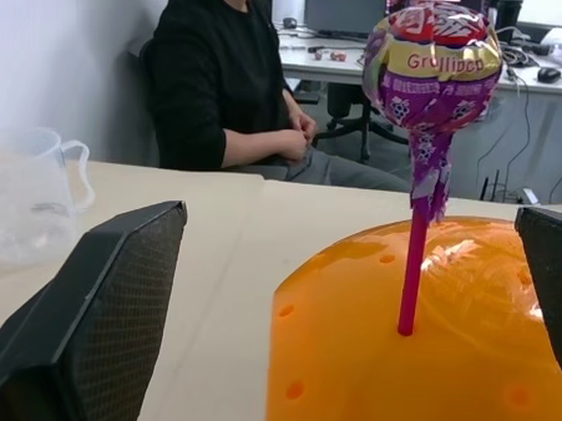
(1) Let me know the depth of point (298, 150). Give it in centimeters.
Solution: About 106.2 centimeters
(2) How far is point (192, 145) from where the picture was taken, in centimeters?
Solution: About 92.0 centimeters
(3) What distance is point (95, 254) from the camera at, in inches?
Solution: About 2.9 inches
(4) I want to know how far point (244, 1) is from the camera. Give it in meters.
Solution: About 1.024 meters
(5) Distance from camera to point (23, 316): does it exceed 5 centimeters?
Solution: Yes
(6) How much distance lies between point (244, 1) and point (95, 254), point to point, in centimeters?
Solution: About 105.1 centimeters
